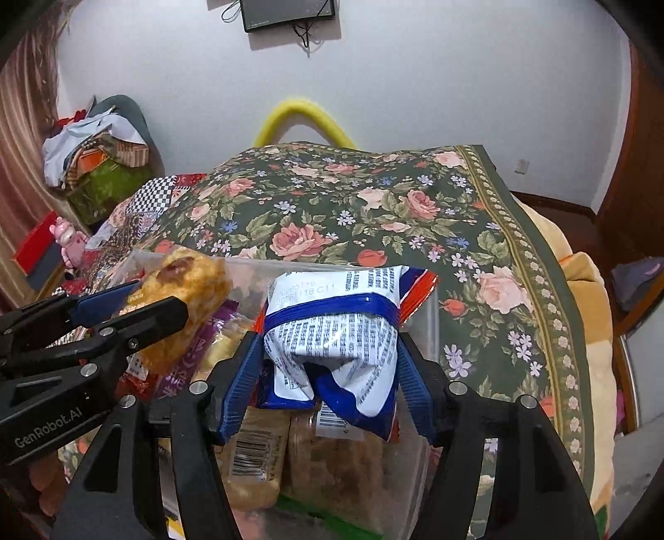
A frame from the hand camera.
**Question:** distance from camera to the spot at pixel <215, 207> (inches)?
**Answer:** 12.6

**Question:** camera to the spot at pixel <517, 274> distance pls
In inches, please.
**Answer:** 8.0

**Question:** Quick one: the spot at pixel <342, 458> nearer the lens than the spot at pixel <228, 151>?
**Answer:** yes

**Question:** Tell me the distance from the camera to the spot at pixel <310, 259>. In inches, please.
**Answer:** 9.6

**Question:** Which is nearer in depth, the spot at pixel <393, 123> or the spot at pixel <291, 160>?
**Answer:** spot at pixel <291, 160>

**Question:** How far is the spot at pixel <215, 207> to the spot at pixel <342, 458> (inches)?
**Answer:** 12.8

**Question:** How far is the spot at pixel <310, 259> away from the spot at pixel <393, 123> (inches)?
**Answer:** 44.9

